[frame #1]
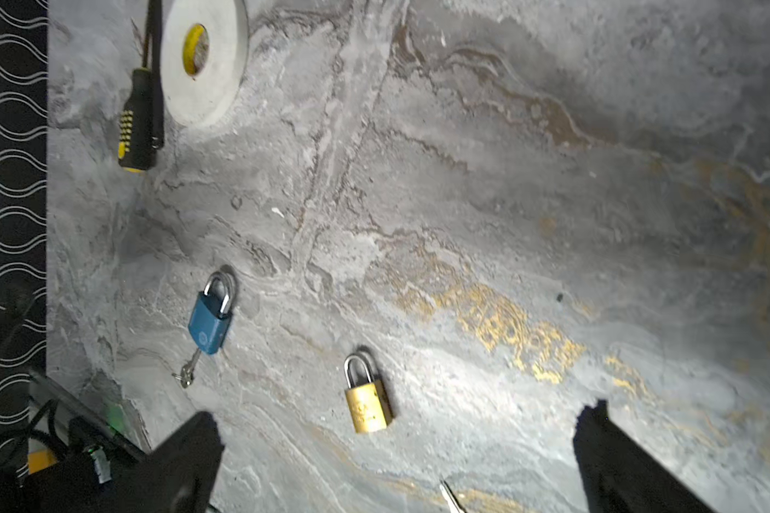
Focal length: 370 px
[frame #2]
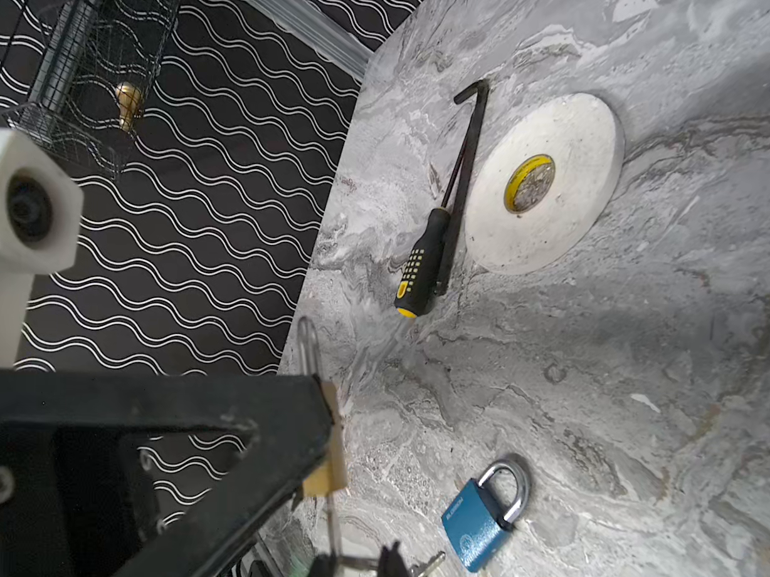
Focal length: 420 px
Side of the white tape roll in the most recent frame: right.
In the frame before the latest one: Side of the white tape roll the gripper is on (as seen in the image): right
